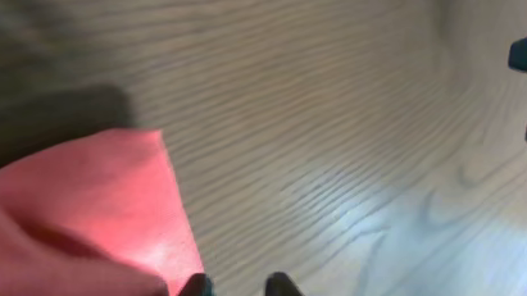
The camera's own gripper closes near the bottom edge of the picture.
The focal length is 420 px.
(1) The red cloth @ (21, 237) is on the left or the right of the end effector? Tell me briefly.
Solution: Confirmed: left.
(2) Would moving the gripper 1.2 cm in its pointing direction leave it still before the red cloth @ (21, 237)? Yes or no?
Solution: yes
